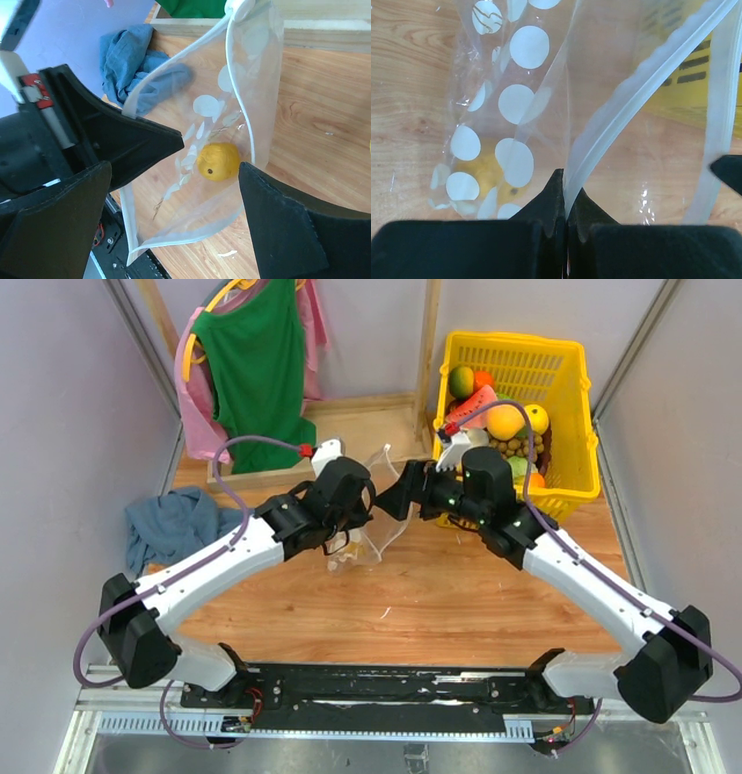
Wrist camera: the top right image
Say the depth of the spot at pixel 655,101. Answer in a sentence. From the lens, the spot at pixel 655,101 is about 324 mm away.
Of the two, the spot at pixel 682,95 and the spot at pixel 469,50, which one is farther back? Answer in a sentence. Given the spot at pixel 682,95 and the spot at pixel 469,50, the farther one from the lens is the spot at pixel 469,50.
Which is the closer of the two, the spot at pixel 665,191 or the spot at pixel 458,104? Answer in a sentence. Looking at the spot at pixel 665,191 and the spot at pixel 458,104, the camera sits closer to the spot at pixel 458,104.
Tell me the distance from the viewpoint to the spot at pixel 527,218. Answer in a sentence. The depth of the spot at pixel 527,218 is 83 mm.
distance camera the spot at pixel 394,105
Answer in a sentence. The spot at pixel 394,105 is at a depth of 294 mm.
